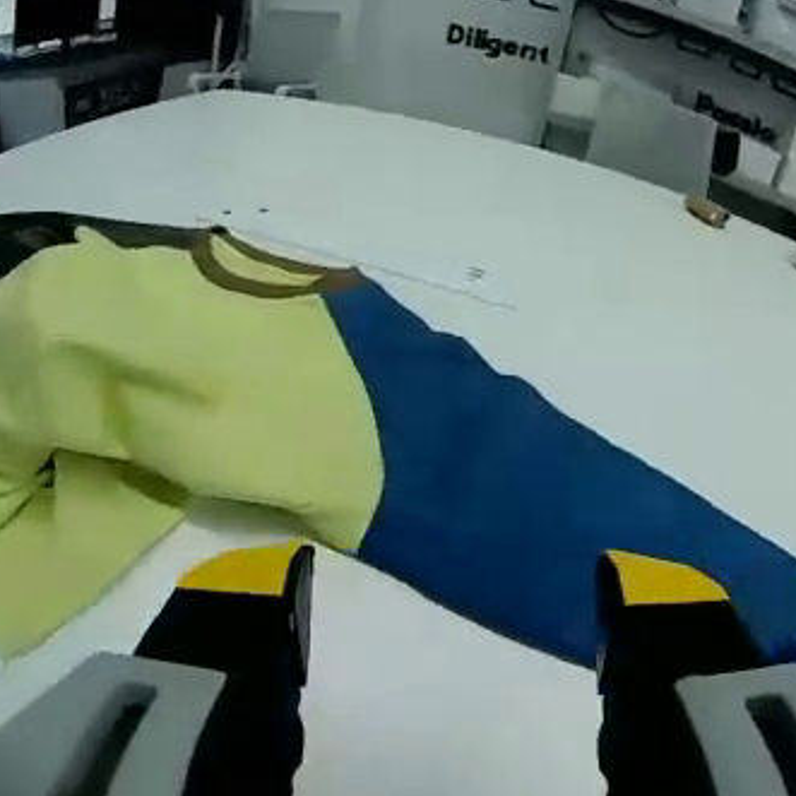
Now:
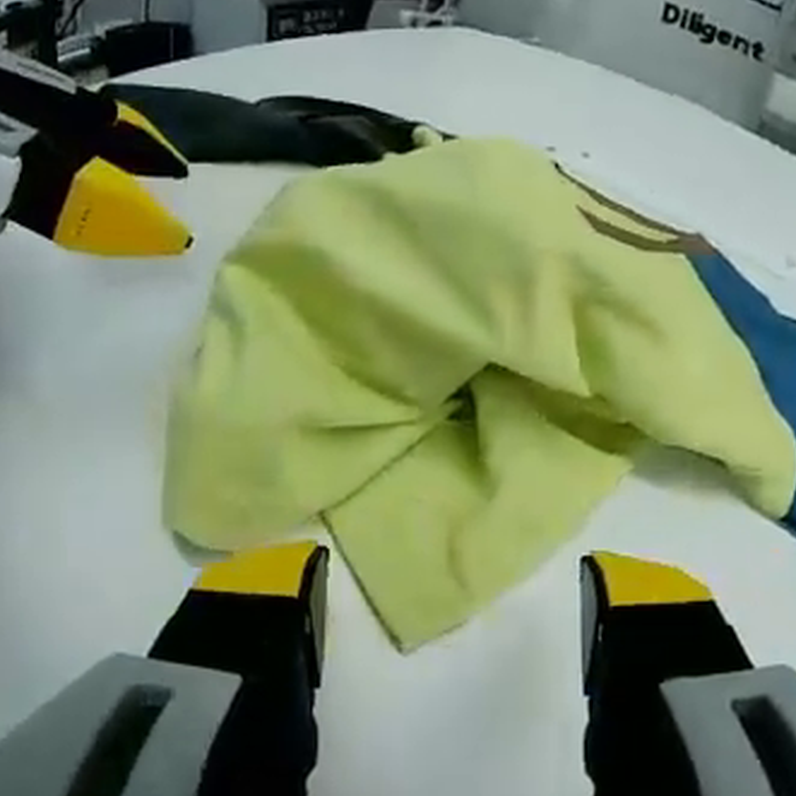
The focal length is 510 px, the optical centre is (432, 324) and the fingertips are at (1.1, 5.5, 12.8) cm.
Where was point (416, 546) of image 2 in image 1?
[13, 584]
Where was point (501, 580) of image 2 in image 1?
[63, 609]
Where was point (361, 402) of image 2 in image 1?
out of view
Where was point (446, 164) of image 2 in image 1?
[14, 285]
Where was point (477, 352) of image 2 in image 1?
[24, 437]
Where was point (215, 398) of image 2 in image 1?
out of view
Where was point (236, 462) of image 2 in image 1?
out of view
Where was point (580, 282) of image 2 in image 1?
[105, 368]
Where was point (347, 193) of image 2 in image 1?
out of view
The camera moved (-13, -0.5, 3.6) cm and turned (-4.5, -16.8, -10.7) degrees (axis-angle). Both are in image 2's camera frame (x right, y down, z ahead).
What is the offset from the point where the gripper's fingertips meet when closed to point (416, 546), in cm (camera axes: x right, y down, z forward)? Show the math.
In image 1: (13, 584)
Lens distortion: too large to triangulate
Depth by eye ≈ 14.0 cm
Right of the camera ≈ -0.5 cm
Down from the camera ≈ 6.5 cm
From the fingertips = (right, down, depth) - fingertips = (-0.5, 6.5, 14.0) - (1.1, 5.5, 12.8) = (-1.6, 1.0, 1.2) cm
Between the fingers? maybe
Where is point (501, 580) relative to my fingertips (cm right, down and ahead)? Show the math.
In image 1: (63, 609)
Lens distortion: too large to triangulate
Depth by eye ≈ 13.4 cm
Right of the camera ≈ 2.0 cm
Down from the camera ≈ 7.5 cm
From the fingertips = (right, down, depth) - fingertips = (2.0, 7.5, 13.4) - (1.1, 5.5, 12.8) = (0.9, 2.0, 0.6) cm
Between the fingers? no
